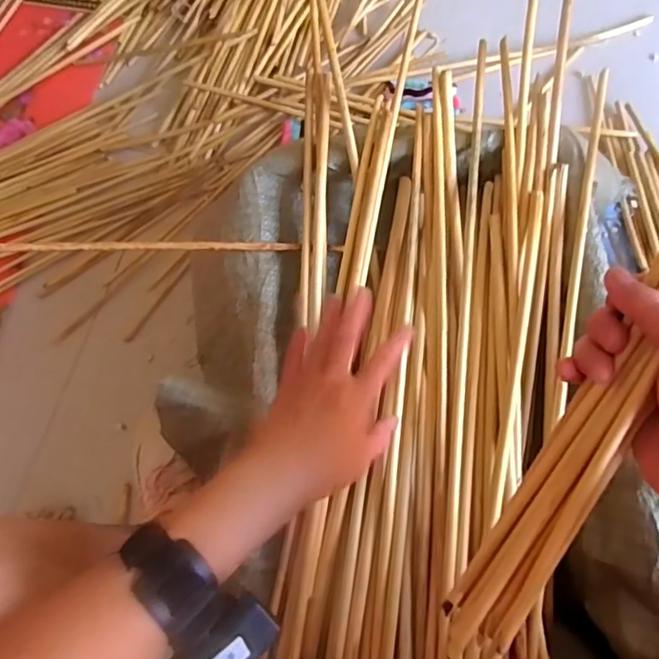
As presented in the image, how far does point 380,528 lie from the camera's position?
480 millimetres

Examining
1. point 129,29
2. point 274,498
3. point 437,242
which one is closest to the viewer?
point 274,498

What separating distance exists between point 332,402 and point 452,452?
4.74 inches

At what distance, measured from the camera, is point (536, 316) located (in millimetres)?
513

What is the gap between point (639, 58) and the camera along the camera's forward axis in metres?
0.826

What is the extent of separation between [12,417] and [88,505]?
0.175 m

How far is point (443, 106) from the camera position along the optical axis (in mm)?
517

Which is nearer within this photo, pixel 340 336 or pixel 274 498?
pixel 274 498

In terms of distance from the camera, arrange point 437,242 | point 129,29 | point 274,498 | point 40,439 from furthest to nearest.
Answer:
1. point 129,29
2. point 40,439
3. point 437,242
4. point 274,498

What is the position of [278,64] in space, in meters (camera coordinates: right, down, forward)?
(-0.083, -0.442, 0.871)

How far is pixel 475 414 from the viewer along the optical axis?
484mm

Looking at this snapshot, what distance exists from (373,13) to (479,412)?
727 millimetres

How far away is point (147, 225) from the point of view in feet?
2.860

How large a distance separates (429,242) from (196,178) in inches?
19.42

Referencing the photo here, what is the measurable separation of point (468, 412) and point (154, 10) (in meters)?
0.899

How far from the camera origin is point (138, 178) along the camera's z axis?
34.75 inches

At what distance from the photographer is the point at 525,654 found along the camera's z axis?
43.5 centimetres

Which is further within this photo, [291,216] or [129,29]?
[129,29]

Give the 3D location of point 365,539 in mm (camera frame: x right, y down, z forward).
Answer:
(32, 168, 482)

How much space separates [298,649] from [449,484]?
172 mm

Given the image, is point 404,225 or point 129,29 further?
point 129,29

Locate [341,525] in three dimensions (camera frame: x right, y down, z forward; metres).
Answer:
(0.012, 0.160, 0.491)

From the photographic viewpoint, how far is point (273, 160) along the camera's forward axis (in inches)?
21.49
